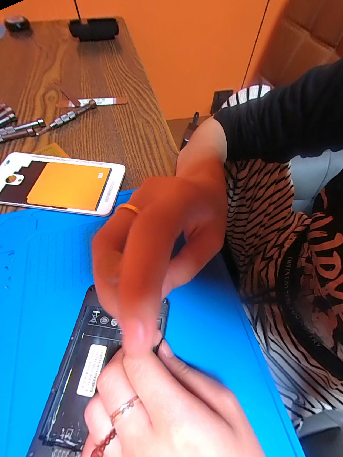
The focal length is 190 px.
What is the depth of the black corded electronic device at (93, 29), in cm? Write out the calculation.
Opposite edges: (69, 31), (118, 28)
Physical size ~ 11.8 cm
Size in the image = sqrt((118 - 69)**2 + (31 - 28)**2) = 49 px
Distance from the camera = focal length * physical size / size in the image = 190 * 11.8 / 49 = 45.8 cm
